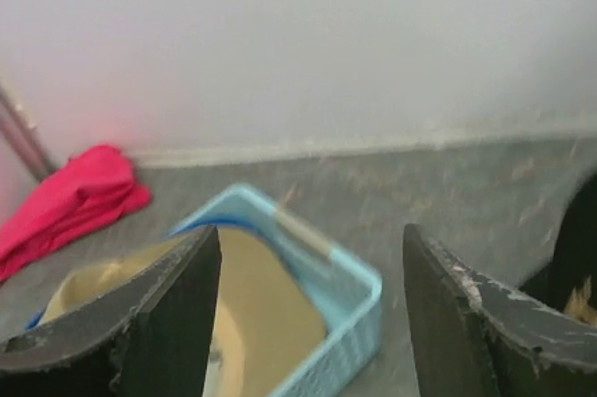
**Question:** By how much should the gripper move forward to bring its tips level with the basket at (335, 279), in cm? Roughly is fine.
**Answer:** Roughly 15 centimeters

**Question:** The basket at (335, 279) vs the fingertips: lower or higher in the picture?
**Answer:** Lower

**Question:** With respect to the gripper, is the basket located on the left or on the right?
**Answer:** Right

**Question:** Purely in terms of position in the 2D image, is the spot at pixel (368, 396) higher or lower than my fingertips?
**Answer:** Lower

